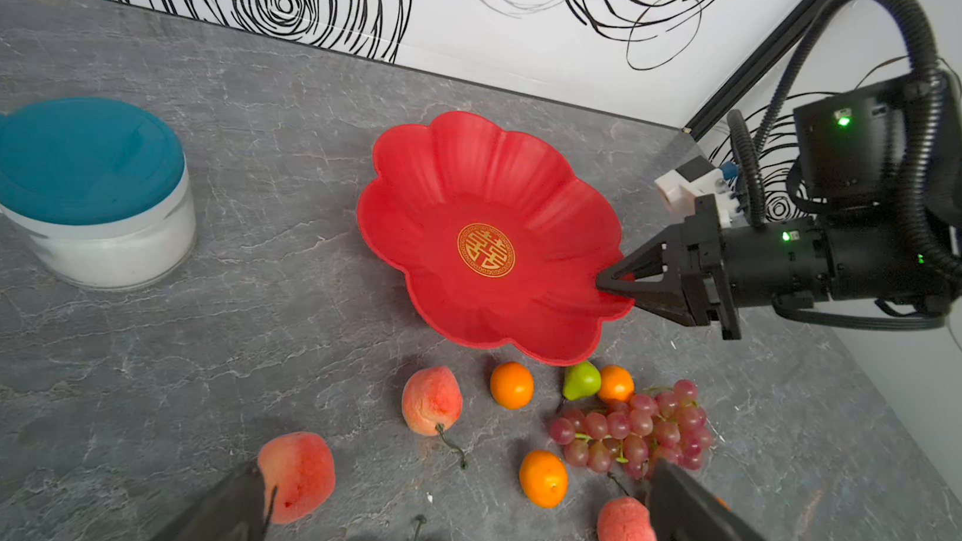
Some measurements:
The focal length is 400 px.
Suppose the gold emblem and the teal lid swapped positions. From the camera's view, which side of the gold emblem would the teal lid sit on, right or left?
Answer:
right
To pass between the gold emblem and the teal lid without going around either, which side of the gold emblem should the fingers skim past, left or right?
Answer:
left
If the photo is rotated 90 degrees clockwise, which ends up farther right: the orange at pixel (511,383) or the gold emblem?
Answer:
the gold emblem
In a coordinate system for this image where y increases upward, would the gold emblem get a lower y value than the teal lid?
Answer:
yes
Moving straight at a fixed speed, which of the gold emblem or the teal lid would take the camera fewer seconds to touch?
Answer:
the teal lid
